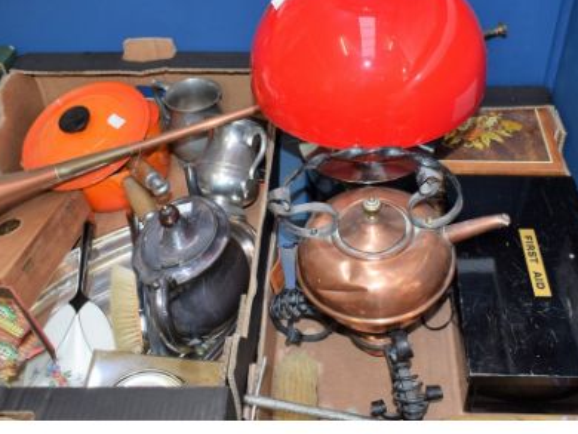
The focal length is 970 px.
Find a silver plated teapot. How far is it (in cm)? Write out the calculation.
Pixel: (188, 277)
Edges: (188, 197), (190, 356)
Size in pixels = √((190 - 188)² + (356 - 197)²) = 159 px
Physical size ≈ 20.7 cm
Depth = focal length × physical size / size in pixels = 970 × 20.7 / 159 = 126.3 cm
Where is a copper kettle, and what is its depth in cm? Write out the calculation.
Pixel: (381, 258)
Edges: (300, 280), (509, 222)
Size in pixels = √((509 - 300)² + (280 - 222)²) = 217 px
Physical size ≈ 26.5 cm
Depth = focal length × physical size / size in pixels = 970 × 26.5 / 217 = 118.5 cm
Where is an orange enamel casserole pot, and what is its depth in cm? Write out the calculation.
Pixel: (92, 135)
Edges: (22, 150), (159, 126)
Size in pixels = √((159 - 22)² + (150 - 126)²) = 139 px
Physical size ≈ 20.9 cm
Depth = focal length × physical size / size in pixels = 970 × 20.9 / 139 = 145.8 cm
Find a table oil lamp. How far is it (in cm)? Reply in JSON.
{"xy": [377, 114], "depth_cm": 99.2}
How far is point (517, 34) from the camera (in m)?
1.506
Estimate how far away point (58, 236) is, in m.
1.416
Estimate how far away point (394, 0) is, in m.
0.999
